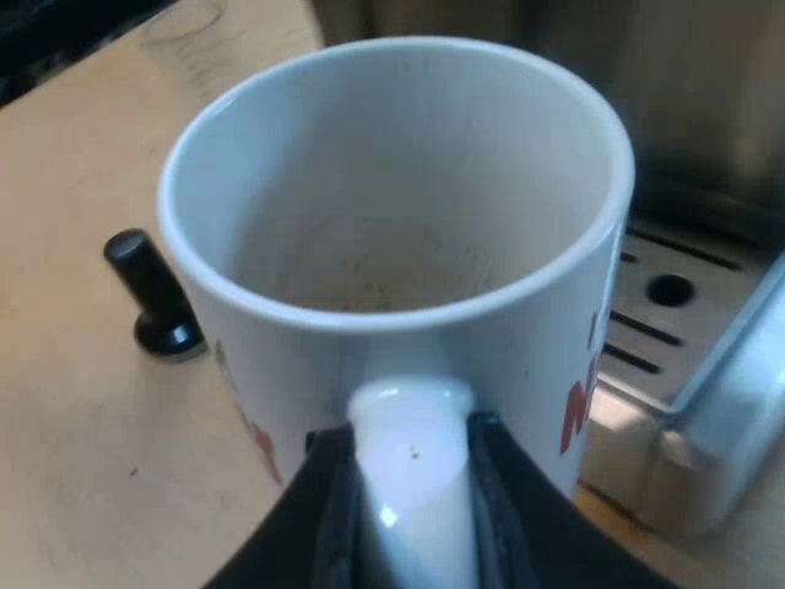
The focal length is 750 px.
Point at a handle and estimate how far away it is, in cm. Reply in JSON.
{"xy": [418, 540], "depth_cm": 9.4}
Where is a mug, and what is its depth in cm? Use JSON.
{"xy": [390, 214], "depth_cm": 18.3}
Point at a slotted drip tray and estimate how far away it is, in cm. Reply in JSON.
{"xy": [685, 282], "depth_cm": 31.5}
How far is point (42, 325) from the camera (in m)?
0.467
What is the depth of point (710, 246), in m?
0.325
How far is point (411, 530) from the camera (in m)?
0.095
